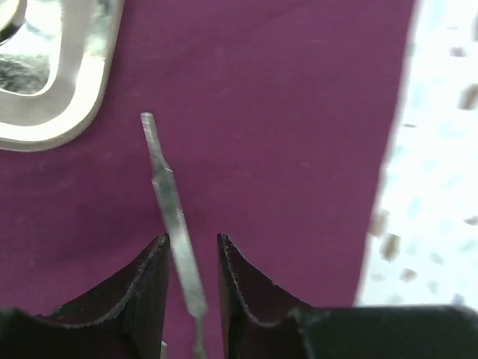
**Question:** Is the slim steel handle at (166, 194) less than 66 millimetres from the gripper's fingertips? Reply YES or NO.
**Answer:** YES

